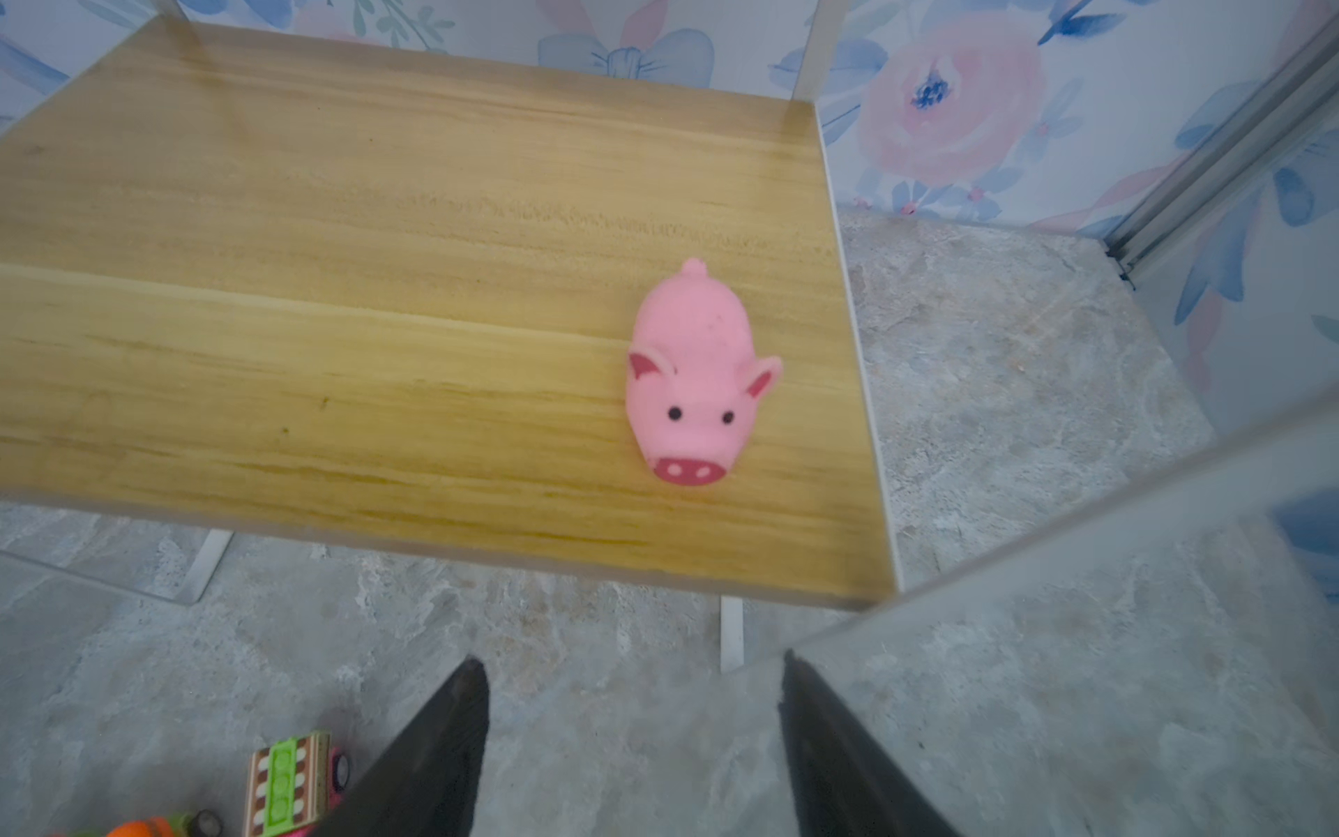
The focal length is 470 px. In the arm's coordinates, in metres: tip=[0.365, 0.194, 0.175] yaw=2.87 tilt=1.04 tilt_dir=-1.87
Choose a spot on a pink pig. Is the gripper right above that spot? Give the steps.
Pink pig: pixel (699, 381)
Where the gripper would land: (611, 719)
Offset right in the picture ≈ 0.013 m
Offset up in the picture ≈ 0.049 m
Picture right, in the arm's axes = (cos(yaw), sin(yaw)) = (cos(2.87), sin(2.87)) = (-0.963, 0.268)
Picture up, in the arm's axes = (-sin(yaw), cos(yaw)) = (-0.268, -0.963)
Move = offset right * picture right + offset up * picture up = 0.013 * (-0.963, 0.268) + 0.049 * (-0.268, -0.963) = (-0.026, -0.044) m
New position = tip + move = (0.365, 0.194) + (-0.026, -0.044) = (0.339, 0.150) m
Distance to move = sqrt((-0.026)^2 + (-0.044)^2) = 0.051 m
Lined up (within 0.02 m)? 0.051 >= 0.02, so no
